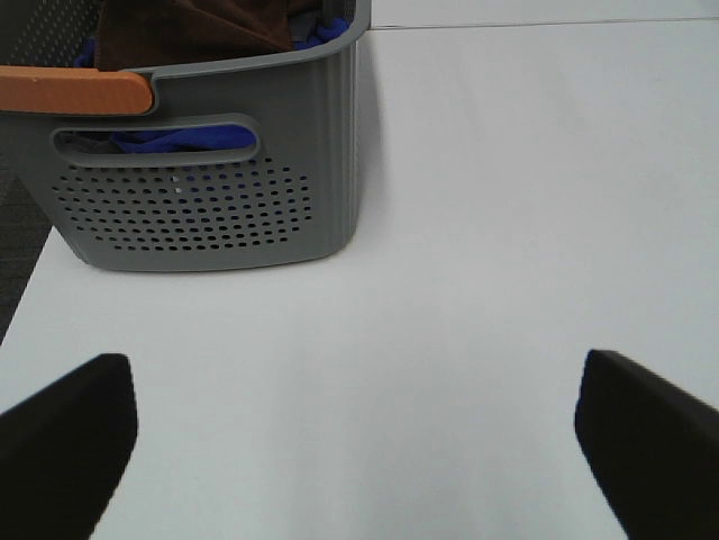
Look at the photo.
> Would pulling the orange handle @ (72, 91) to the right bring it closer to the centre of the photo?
Yes.
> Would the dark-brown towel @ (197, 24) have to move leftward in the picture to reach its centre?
No.
